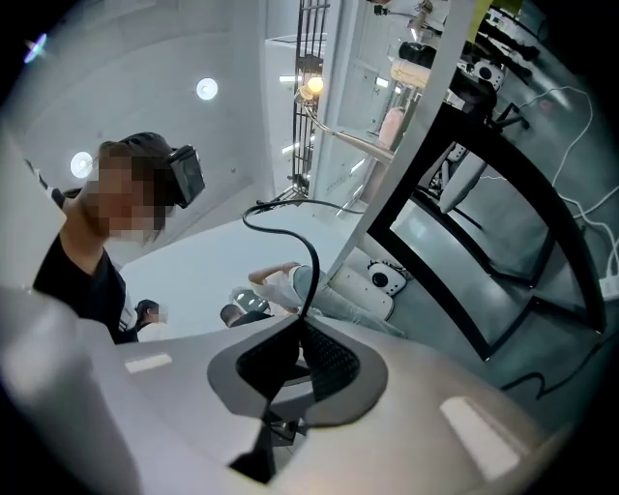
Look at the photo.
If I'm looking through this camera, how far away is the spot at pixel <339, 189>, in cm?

About 542.1 centimetres.

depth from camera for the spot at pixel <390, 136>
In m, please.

Somewhere near 0.448 metres.

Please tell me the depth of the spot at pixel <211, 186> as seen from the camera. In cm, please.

It's 461.9 centimetres away.

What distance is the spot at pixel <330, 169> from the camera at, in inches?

Roughly 156.3 inches from the viewpoint.

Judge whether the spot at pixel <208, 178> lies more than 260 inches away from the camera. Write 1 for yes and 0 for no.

0

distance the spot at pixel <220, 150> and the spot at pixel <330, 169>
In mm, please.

About 3728 millimetres, straight-line.

